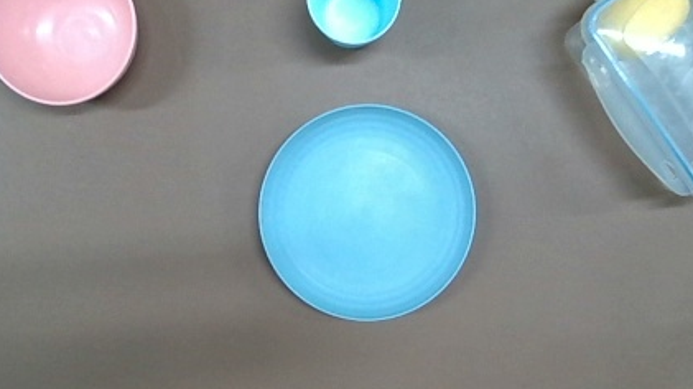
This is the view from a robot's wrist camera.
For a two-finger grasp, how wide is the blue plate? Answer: The width of the blue plate is 20.3cm.
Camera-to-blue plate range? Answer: The scene depth at the blue plate is 60.1cm.
